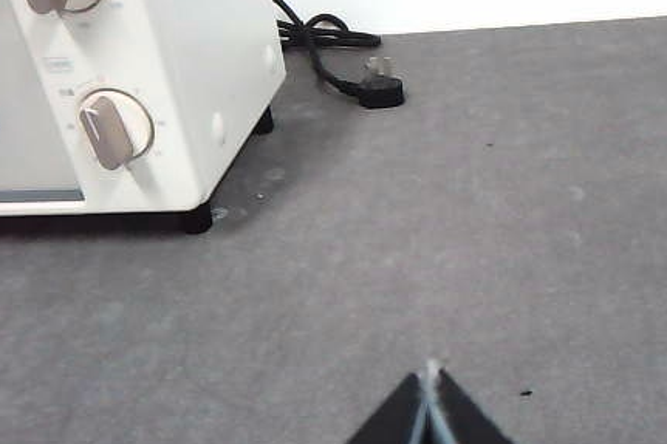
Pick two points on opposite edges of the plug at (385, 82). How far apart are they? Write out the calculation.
Real size ≈ 3.3 cm
Edges: (361, 82), (401, 82)
Size in pixels = 401 - 361 = 40 px
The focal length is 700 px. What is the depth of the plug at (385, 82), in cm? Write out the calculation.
Depth = focal length · real size / size in pixels = 700 · 3.3 / 40 = 57.8 cm
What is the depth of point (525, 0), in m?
0.70
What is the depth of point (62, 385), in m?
0.31
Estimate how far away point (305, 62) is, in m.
0.67
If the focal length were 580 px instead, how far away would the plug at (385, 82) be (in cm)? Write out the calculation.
Depth = focal length · real size / size in pixels = 580 · 3.3 / 40 = 47.9 cm
